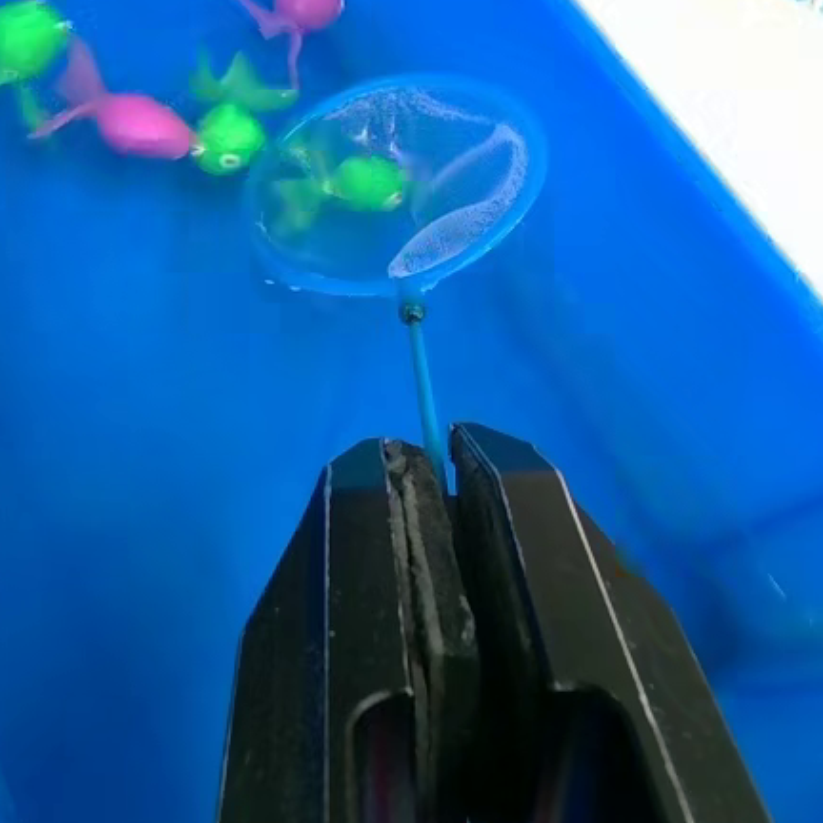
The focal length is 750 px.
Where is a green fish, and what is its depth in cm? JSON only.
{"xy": [229, 130], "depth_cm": 20.3}
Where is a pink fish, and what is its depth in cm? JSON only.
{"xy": [136, 124], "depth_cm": 19.6}
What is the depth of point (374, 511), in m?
0.071
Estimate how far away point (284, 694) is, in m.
0.056
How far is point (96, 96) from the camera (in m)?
0.207
